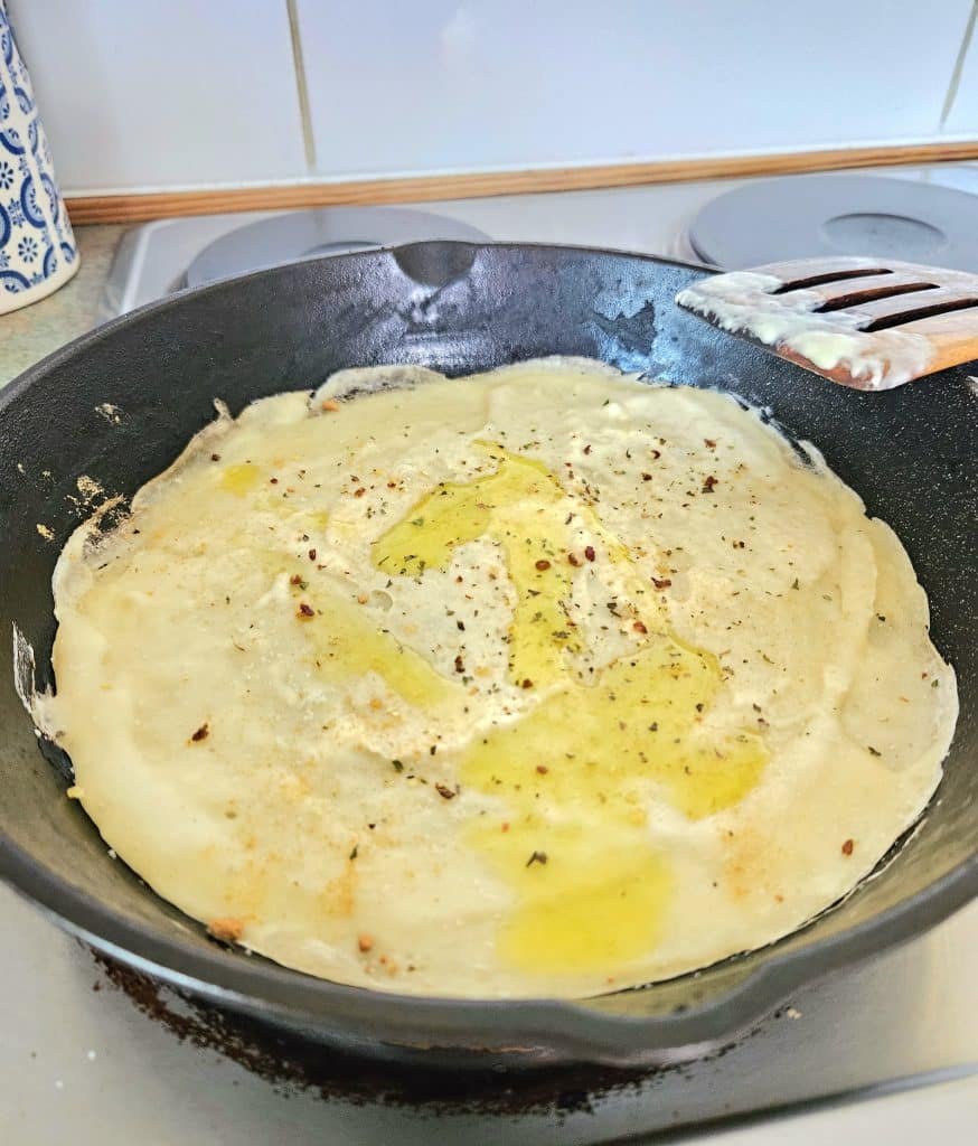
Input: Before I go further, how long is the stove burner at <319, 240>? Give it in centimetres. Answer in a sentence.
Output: The true length of the stove burner at <319, 240>, not its pixel size, is 13 cm.
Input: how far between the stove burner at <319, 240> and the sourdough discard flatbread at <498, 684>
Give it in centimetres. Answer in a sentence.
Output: The real-world distance between the stove burner at <319, 240> and the sourdough discard flatbread at <498, 684> is approximately 27 cm.
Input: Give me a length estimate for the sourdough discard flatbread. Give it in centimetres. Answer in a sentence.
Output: Based on the photo, the length of the sourdough discard flatbread is estimated at 28 cm.
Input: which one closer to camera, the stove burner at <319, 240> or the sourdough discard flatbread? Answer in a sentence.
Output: Depth-wise, of the stove burner at <319, 240> and the sourdough discard flatbread, the nearer is the sourdough discard flatbread.
